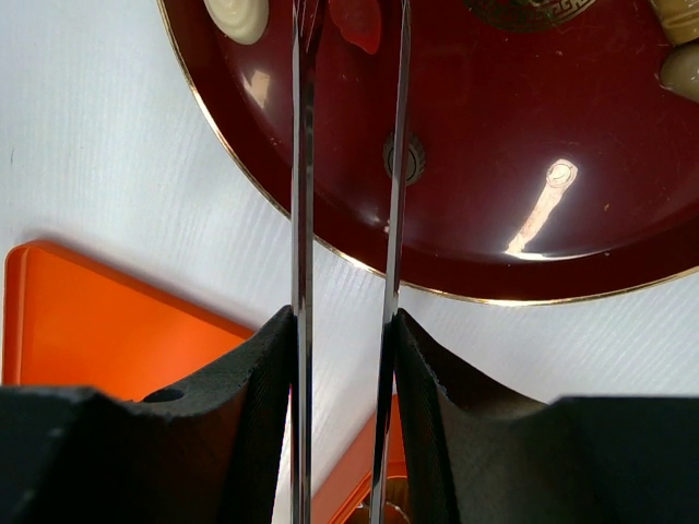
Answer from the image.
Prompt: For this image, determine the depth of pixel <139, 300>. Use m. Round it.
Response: 0.26

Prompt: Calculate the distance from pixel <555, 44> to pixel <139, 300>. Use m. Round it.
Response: 0.26

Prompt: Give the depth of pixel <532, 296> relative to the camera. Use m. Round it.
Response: 0.20

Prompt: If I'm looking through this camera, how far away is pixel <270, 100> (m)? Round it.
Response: 0.20

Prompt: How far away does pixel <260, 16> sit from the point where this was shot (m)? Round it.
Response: 0.18

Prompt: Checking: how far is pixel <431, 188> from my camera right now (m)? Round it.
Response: 0.21

